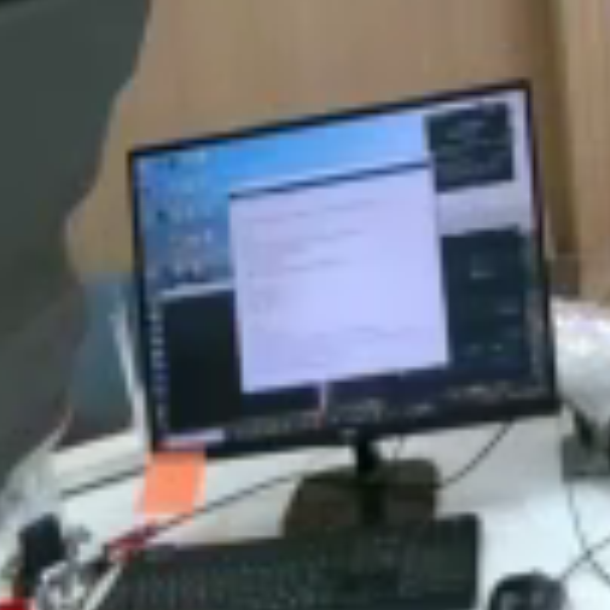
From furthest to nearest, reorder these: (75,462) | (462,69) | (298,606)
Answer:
(462,69) → (75,462) → (298,606)

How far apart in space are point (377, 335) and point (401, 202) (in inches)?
5.16

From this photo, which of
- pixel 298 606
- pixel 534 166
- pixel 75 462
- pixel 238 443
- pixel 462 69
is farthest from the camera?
pixel 462 69

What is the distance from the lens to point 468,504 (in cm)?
104.6

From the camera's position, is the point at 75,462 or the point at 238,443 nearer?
the point at 238,443

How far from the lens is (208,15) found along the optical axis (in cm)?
271.2

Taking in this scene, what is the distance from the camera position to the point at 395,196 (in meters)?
1.05

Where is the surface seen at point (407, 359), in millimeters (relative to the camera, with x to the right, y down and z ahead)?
(132, 51, 1049)

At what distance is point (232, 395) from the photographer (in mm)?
1108

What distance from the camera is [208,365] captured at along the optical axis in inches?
43.87

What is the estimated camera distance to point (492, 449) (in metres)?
1.17

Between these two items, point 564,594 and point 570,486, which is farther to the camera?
point 570,486

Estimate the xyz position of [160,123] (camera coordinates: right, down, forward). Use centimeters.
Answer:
(-46.2, -44.7, 276.9)

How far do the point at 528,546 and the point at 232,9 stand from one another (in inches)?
81.11

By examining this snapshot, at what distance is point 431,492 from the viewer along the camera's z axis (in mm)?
1072

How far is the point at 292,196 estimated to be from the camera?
108.1 centimetres

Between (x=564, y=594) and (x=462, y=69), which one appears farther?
(x=462, y=69)

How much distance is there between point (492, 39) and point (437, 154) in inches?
68.18

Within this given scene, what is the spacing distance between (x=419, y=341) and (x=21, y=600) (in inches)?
20.42

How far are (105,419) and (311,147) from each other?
5.171 ft

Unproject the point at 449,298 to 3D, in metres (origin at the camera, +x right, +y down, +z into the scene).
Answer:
(0.184, -0.006, 1.034)

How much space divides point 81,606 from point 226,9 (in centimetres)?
194.8

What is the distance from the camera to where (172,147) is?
1.12 meters
